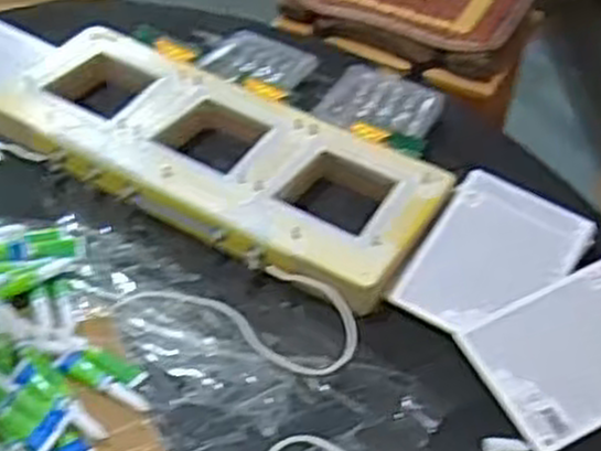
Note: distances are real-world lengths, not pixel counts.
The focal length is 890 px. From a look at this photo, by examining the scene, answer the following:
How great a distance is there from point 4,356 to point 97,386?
7.3 cm

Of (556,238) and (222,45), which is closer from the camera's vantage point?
(556,238)

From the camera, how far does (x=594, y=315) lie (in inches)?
28.31

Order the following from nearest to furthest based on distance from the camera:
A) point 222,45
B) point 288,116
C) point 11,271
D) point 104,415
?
point 104,415 → point 11,271 → point 288,116 → point 222,45

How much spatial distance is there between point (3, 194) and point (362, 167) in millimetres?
328

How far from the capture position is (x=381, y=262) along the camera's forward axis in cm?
72.6

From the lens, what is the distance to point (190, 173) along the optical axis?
0.783m

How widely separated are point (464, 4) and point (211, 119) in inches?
25.55

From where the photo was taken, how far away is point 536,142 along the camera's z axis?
2.600 metres

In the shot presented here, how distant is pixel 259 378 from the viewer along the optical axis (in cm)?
68.0

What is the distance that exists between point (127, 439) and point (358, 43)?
88.7 cm

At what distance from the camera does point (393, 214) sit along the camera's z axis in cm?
76.1

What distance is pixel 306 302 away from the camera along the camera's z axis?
2.408ft

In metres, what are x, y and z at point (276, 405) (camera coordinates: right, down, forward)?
(-0.019, 0.135, 0.664)

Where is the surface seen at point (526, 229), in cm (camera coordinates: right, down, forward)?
(19.4, 0.4, 77.2)

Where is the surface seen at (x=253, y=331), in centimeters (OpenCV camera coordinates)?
(-3.9, 8.6, 71.2)

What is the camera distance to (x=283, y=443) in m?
0.642

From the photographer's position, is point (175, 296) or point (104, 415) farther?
point (175, 296)

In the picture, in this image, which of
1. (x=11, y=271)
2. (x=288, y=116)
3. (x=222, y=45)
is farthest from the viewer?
(x=222, y=45)

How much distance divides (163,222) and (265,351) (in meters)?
0.171

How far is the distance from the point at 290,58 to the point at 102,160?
0.268 m

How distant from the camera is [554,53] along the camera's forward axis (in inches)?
98.39
